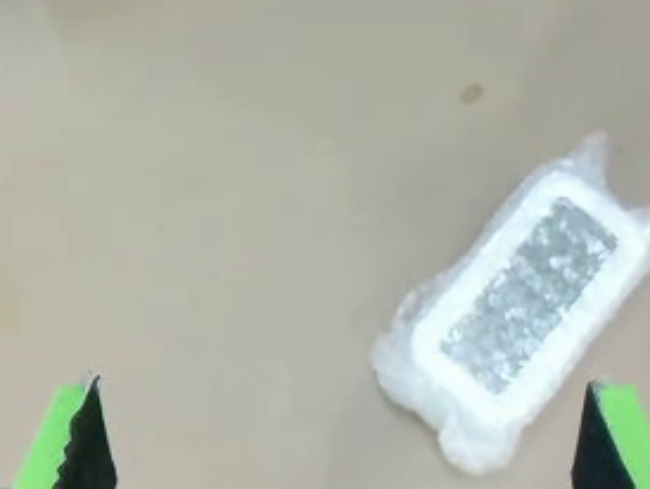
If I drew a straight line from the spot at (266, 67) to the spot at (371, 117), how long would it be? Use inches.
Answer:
3.0
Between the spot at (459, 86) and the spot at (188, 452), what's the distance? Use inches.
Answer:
10.9
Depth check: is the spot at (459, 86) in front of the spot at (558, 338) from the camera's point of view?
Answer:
nope
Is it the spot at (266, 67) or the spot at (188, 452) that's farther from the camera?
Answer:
spot at (266, 67)
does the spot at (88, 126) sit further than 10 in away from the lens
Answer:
yep
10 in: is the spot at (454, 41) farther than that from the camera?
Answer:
yep
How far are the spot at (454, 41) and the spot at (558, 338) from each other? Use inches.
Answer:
8.5
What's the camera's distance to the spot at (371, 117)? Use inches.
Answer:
20.7
